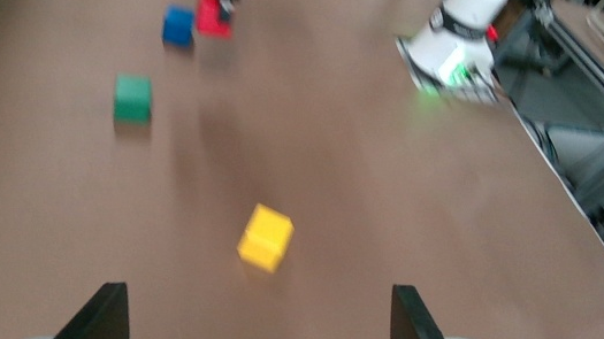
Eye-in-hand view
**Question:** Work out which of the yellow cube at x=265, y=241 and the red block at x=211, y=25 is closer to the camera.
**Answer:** the yellow cube

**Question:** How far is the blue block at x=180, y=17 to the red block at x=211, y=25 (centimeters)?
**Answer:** 16.2 cm

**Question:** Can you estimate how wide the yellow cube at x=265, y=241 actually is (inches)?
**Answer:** 2.2 in

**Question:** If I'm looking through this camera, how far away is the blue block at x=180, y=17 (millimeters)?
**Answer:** 821 mm

